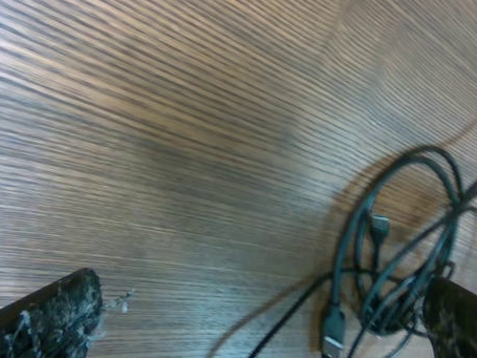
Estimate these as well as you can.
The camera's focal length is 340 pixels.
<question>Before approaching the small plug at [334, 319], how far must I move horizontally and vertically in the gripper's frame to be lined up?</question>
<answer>1.7 inches right; 4.1 inches down</answer>
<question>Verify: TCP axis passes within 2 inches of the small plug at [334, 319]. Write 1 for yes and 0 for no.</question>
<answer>0</answer>
